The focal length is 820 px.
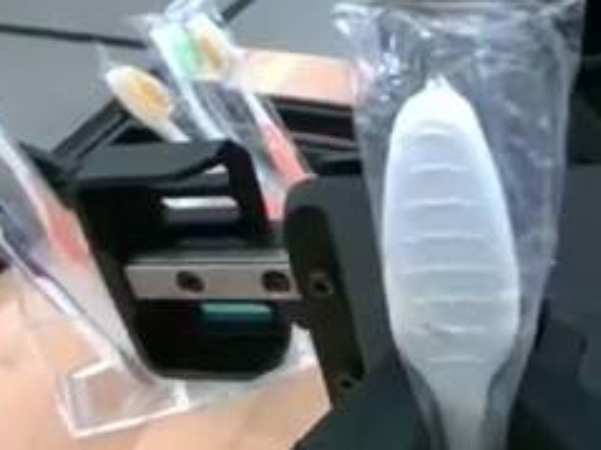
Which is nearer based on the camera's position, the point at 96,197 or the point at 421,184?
the point at 421,184

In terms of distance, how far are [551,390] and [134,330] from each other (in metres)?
0.123

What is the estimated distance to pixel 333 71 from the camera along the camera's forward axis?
0.709 meters

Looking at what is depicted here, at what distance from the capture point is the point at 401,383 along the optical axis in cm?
9.1

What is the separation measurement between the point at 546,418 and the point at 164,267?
0.111 m

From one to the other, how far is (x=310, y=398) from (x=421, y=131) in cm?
35.3

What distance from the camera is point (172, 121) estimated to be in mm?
417

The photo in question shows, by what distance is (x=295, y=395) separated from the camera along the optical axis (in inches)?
16.81

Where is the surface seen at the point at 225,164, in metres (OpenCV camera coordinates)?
(-0.015, -0.013, 0.172)

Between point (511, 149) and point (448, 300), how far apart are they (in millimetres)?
18

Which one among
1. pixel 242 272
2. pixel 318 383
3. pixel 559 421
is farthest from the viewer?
pixel 318 383

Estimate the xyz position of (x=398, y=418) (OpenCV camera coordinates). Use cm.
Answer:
(1.0, 2.0, 8.2)

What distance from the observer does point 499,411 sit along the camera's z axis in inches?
3.55

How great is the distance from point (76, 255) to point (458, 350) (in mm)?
325

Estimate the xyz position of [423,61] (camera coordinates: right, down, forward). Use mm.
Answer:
(14, -19, 92)

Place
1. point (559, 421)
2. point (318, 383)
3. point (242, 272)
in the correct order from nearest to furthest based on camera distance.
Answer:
point (559, 421) < point (242, 272) < point (318, 383)

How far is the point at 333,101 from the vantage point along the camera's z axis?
0.657 meters

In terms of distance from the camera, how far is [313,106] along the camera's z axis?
0.638 m

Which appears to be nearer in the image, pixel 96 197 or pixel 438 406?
pixel 438 406

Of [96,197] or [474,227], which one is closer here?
[474,227]

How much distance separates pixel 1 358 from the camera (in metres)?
0.475

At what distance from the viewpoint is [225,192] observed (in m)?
0.176

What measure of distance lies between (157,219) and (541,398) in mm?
116
